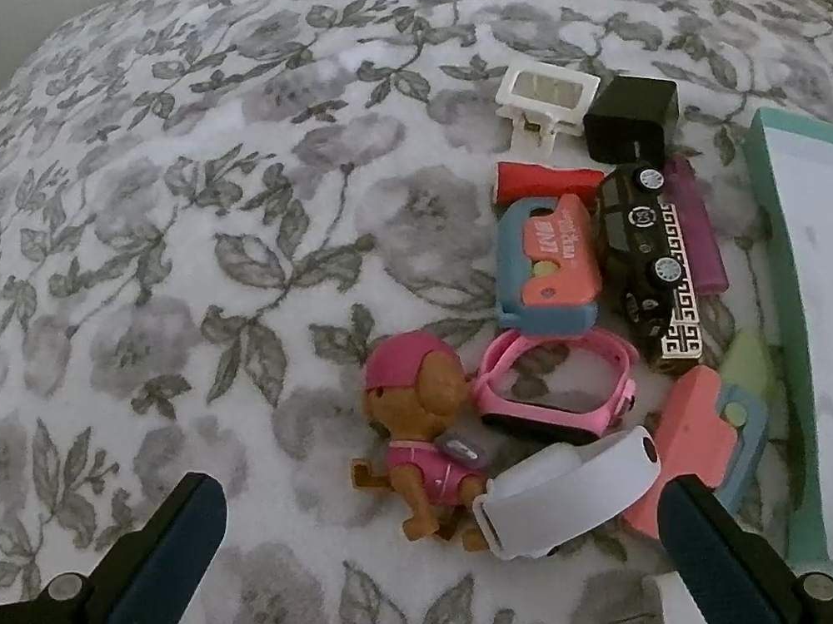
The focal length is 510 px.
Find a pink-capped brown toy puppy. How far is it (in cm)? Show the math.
Location: (415, 382)
Edge pixels: (390, 337), (429, 535)
Size in the image = sqrt((429 - 390)^2 + (535 - 337)^2) = 202 px
Physical size ≈ 7.3 cm
Distance = focal length * physical size / size in the image = 510 * 7.3 / 202 = 18.4 cm
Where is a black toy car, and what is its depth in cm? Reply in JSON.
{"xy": [641, 261], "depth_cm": 17.5}
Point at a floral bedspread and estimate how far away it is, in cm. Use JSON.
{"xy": [234, 175], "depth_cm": 28.3}
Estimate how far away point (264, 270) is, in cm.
24.9
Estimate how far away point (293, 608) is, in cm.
17.8
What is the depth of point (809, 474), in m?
0.152
